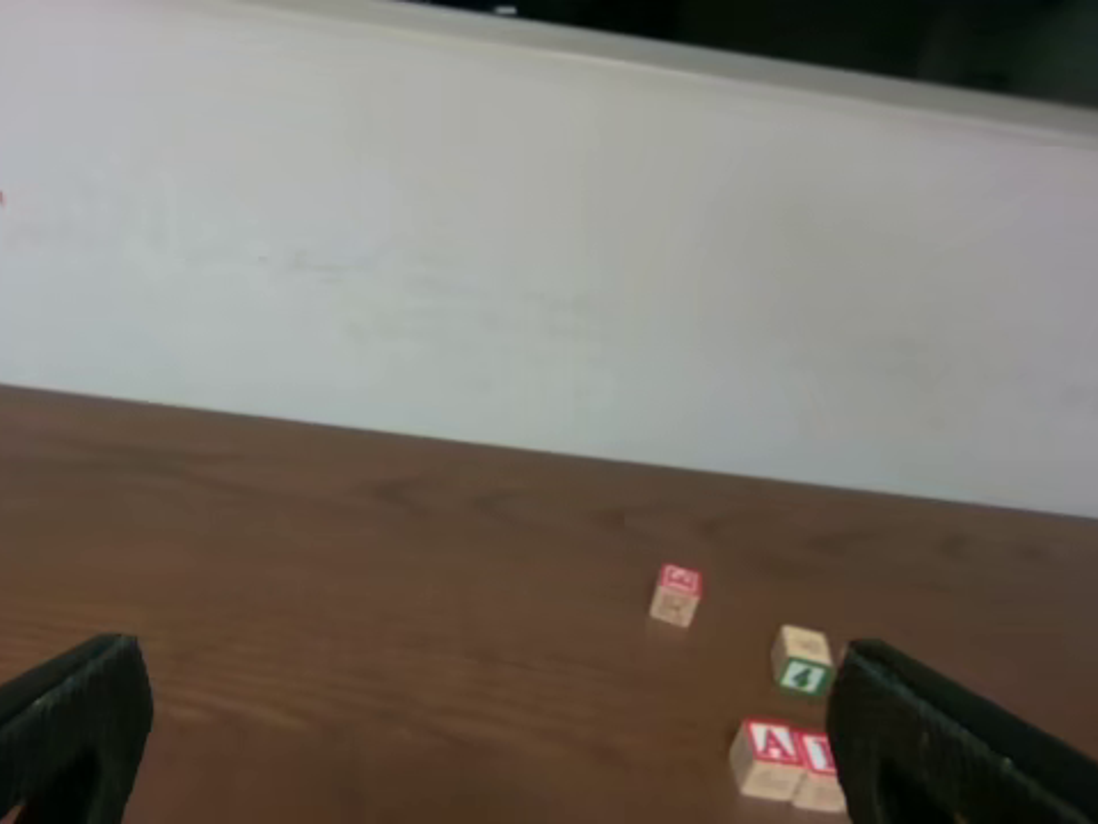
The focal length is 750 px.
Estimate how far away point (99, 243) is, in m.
0.70
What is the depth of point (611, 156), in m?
0.66
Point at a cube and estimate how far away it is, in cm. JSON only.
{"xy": [678, 584], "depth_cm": 53.9}
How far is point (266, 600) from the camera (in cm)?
51.2
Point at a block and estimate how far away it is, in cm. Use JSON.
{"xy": [765, 756], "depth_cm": 41.7}
